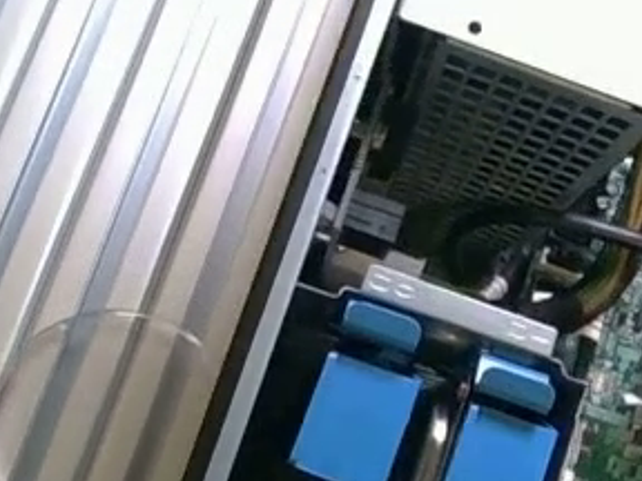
> Let me know whether the spot at pixel column 114, row 83 is farther from the camera than 20cm.
Yep
> Guess how far the spot at pixel column 85, row 23 is from the lens. Answer in cm.
Its depth is about 37.9cm.
> What's the distance from my viewpoint to the spot at pixel column 3, row 139? Answer in cm.
Somewhere near 36.4cm.
